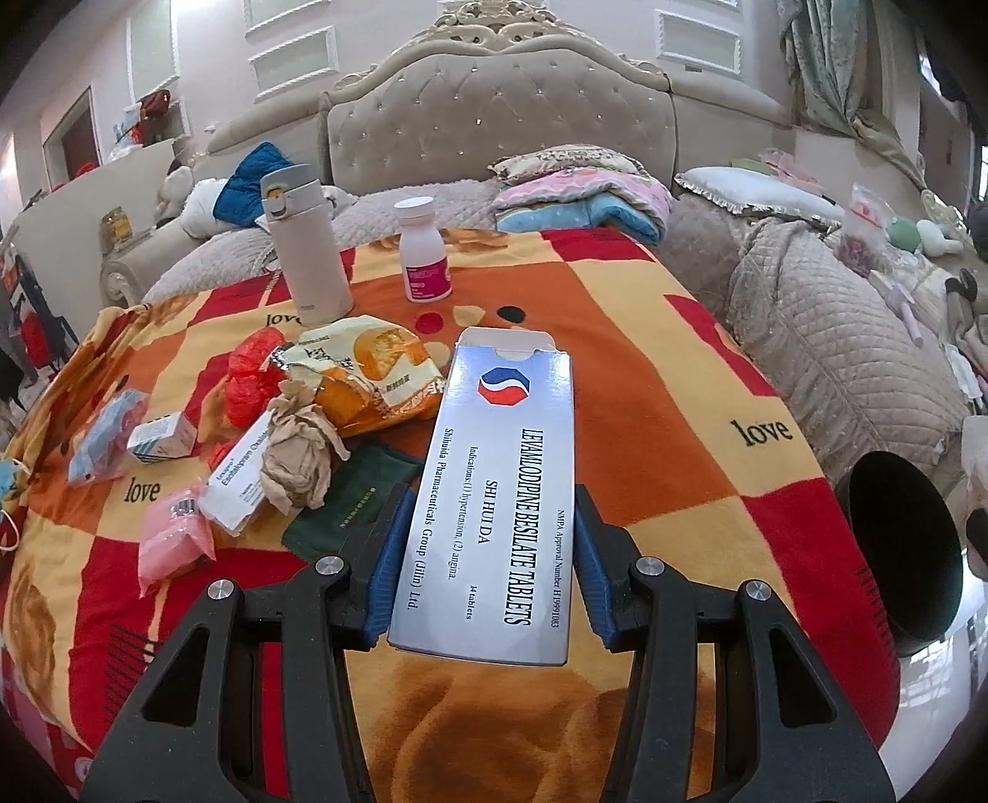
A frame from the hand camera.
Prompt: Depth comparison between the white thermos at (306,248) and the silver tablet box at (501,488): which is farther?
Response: It would be the white thermos.

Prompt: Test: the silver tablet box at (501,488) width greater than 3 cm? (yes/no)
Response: yes

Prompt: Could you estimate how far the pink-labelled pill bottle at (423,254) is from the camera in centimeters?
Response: About 36 cm from the camera.

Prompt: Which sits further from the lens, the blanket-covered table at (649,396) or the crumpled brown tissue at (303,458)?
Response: The more distant is the blanket-covered table.

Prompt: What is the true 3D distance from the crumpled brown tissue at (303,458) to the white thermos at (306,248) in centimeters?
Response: Around 24 cm.

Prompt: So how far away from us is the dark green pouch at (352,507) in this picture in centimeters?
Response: It's about 21 cm away.

